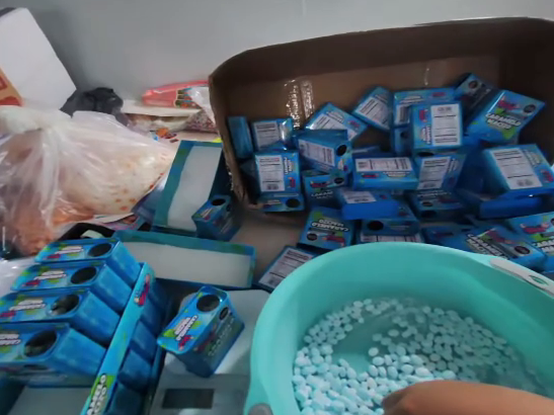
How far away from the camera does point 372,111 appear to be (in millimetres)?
589

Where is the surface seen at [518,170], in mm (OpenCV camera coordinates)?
(353, -73, 481)

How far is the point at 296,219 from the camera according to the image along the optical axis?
0.570 meters

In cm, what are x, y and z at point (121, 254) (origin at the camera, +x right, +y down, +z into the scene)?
(-16.4, 6.5, 33.3)

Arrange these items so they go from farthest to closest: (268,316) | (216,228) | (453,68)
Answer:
(453,68)
(216,228)
(268,316)

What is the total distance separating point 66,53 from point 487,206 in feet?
4.293

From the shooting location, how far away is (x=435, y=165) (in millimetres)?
534

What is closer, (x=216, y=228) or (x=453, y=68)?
(x=216, y=228)

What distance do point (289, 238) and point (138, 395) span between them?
1.084 feet

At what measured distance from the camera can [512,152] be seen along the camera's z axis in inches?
19.41

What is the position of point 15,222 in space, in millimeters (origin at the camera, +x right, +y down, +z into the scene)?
(-468, 35, 554)

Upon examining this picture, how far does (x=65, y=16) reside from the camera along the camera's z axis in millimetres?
937

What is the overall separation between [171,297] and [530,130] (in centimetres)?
64.1

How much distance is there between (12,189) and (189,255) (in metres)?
0.363

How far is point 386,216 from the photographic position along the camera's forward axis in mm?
492

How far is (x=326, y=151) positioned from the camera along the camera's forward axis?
50.8 cm

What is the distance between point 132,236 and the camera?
491mm

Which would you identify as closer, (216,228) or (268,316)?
(268,316)

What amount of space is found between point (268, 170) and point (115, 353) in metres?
0.394

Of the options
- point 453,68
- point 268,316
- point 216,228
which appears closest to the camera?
point 268,316

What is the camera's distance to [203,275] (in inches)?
20.21

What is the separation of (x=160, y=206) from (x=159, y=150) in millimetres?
235
